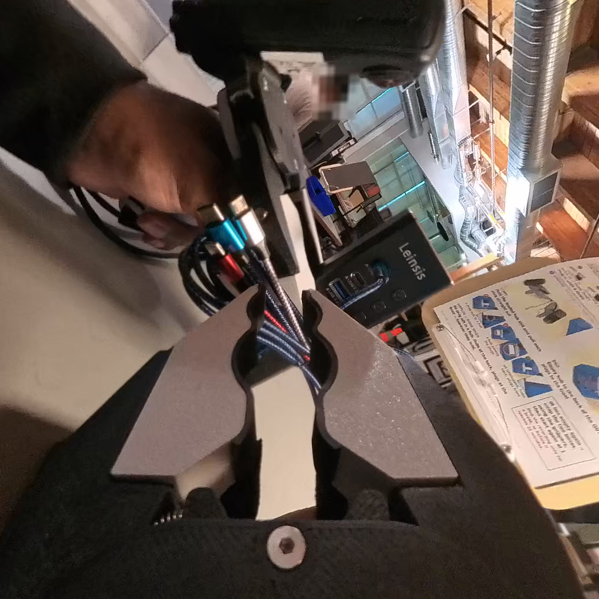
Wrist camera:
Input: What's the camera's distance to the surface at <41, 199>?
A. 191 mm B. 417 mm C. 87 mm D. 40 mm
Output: A
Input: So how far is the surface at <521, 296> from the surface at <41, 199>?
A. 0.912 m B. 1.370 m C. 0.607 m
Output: C
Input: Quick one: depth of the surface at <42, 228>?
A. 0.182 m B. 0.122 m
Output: A
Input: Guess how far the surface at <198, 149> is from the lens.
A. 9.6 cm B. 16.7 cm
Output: B
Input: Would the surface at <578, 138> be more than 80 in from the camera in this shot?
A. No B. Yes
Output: B
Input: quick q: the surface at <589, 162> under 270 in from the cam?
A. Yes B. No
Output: A
